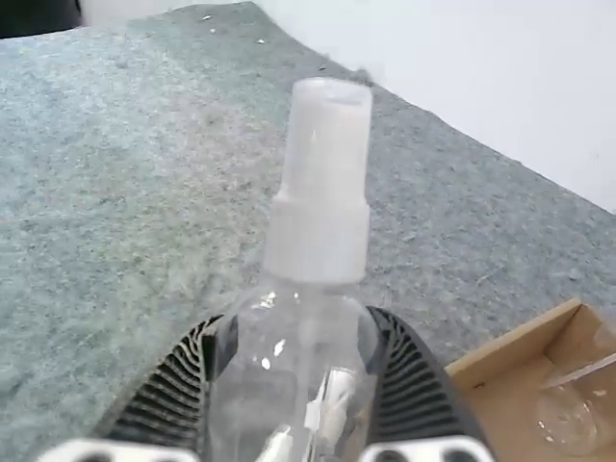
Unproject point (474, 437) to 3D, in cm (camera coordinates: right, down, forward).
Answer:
(2.9, 3.8, 8.1)

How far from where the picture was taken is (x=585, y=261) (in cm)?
35.1

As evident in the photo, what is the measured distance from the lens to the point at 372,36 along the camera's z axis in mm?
483

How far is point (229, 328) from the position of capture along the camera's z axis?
111 mm

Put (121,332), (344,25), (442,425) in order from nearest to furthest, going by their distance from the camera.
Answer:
(442,425)
(121,332)
(344,25)

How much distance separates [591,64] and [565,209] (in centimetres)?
12.1

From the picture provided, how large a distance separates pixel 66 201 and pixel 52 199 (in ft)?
0.033

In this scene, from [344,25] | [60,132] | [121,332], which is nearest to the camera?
[121,332]

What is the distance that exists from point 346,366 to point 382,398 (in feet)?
0.050

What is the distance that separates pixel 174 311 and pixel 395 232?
6.93 inches

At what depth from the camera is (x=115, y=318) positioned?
0.812 feet

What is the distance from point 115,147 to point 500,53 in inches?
13.41

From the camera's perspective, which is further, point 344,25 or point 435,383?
point 344,25

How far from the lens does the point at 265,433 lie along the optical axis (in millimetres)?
105

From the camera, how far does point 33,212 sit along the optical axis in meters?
0.292

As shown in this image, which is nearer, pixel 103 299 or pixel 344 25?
pixel 103 299

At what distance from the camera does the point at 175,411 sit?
0.089m

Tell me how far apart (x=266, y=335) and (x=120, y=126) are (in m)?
0.317

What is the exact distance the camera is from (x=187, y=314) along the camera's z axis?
25.4 cm

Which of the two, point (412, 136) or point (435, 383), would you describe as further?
point (412, 136)

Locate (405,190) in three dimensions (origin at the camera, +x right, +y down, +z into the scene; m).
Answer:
(0.078, -0.036, 0.378)

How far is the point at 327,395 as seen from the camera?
10.5 cm

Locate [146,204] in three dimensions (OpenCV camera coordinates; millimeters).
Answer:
(-119, -19, 305)
